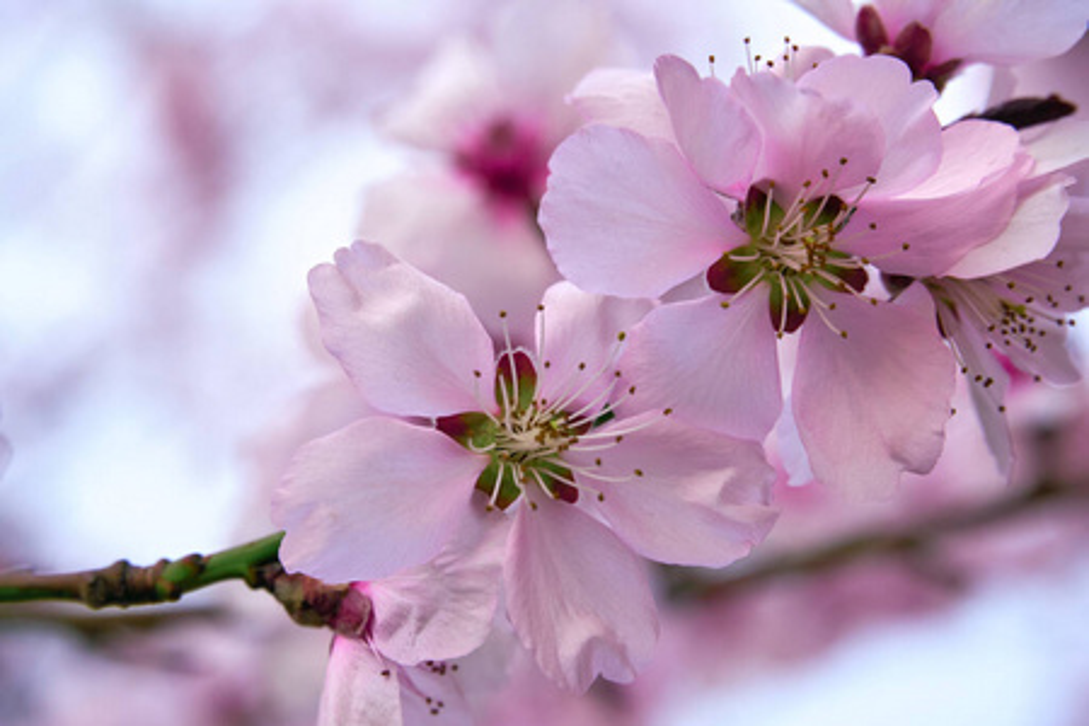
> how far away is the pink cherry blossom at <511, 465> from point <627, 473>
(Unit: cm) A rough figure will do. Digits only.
1
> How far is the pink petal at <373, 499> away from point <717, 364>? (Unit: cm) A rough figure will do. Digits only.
3
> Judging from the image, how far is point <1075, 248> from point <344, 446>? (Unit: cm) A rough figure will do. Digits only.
6
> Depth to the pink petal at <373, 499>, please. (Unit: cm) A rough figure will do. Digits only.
13
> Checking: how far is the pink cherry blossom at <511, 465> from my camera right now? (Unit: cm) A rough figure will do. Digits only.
14
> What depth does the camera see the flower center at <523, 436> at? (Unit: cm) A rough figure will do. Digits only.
14
